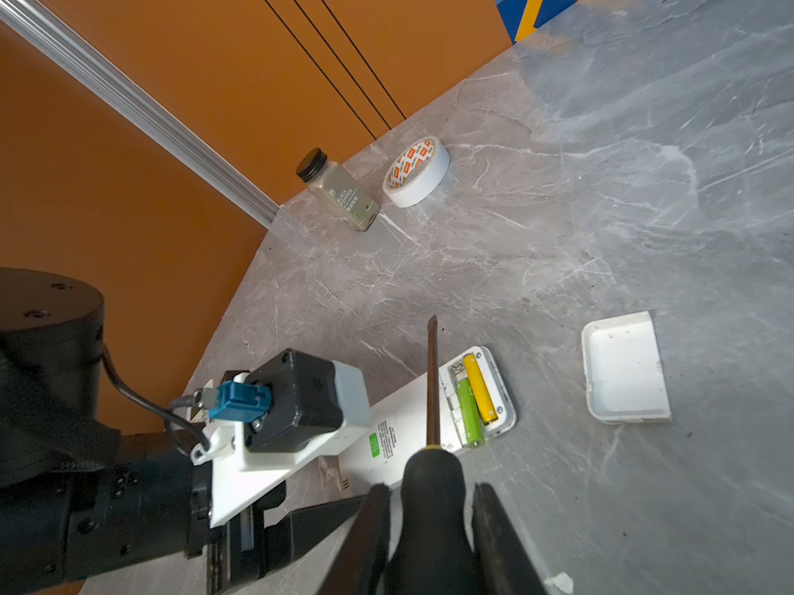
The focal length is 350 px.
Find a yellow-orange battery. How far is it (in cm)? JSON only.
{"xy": [479, 388], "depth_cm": 22.5}
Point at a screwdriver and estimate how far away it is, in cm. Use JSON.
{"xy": [434, 582], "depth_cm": 6.3}
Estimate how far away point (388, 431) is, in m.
0.251
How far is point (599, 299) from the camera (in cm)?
22.5
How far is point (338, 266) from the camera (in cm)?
48.4
